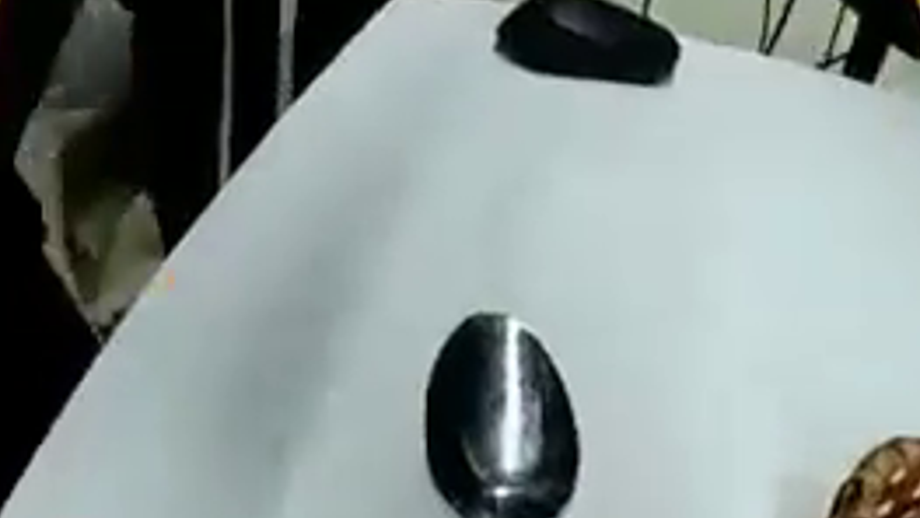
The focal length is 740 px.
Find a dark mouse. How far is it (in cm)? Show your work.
Position in the image: (589, 36)
Edges: (500, 17), (677, 61)
Apparent size = √((677 - 500)² + (61 - 17)²) = 182 px
Real size ≈ 10.0 cm
Distance from the camera = focal length · real size / apparent size = 740 · 10.0 / 182 = 40.7 cm
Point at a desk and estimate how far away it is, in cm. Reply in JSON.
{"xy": [841, 264], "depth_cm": 29.8}
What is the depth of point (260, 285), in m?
0.249
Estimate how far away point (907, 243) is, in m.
0.315
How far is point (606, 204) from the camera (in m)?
0.306
